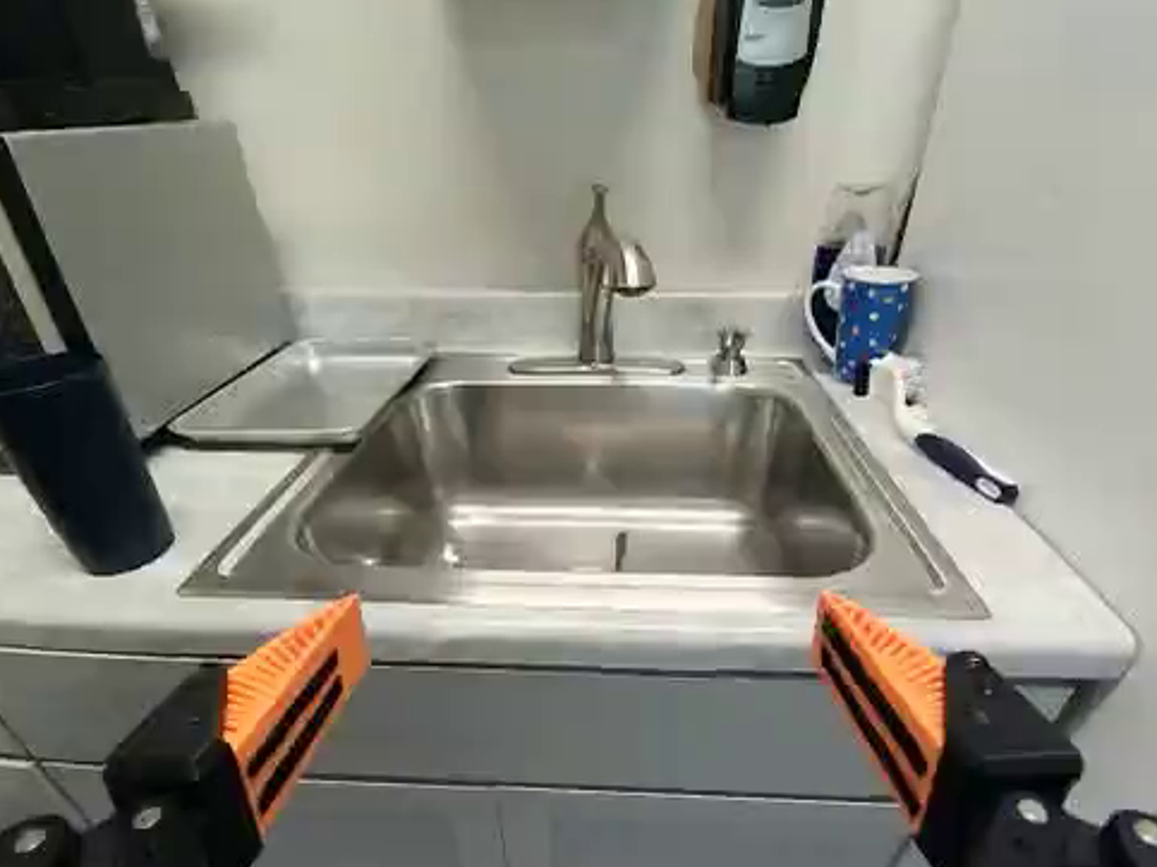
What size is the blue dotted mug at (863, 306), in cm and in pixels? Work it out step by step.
True size ~ 10.5 cm
Edge pixels: (841, 278), (894, 346)
Size in the image = sqrt((894 - 841)**2 + (346 - 278)**2) = 86 px
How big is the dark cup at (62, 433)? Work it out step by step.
True size ~ 17.4 cm
Edge pixels: (25, 359), (130, 569)
Size in the image = sqrt((130 - 25)**2 + (569 - 359)**2) = 235 px
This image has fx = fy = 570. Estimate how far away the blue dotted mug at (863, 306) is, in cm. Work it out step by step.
Depth = focal length * true size / size in the image = 570 * 10.5 / 86 = 69.6 cm
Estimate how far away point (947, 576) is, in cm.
43.0
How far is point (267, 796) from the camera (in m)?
0.127
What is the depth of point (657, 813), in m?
0.484
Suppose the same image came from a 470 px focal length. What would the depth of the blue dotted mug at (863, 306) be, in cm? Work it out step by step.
Depth = focal length * true size / size in the image = 470 * 10.5 / 86 = 57.4 cm
